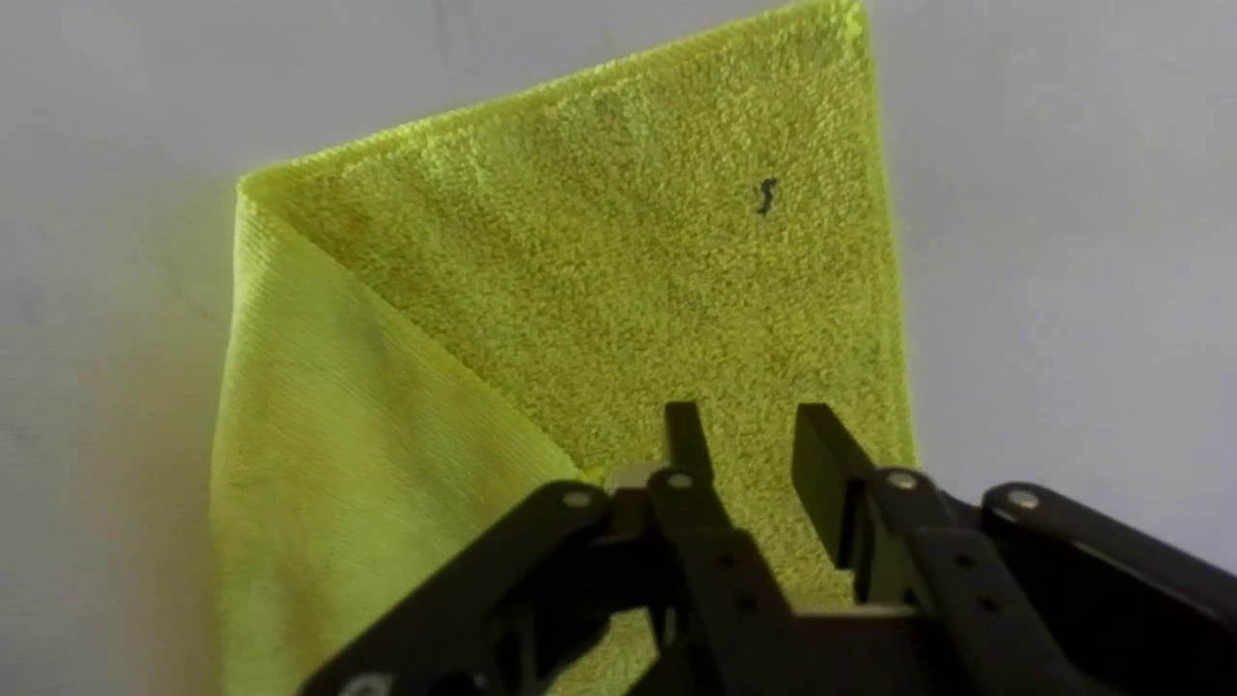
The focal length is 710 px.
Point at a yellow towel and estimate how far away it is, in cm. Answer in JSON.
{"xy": [586, 252], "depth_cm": 20.1}
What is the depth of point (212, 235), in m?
0.209
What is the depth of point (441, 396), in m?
0.214
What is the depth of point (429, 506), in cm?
22.4
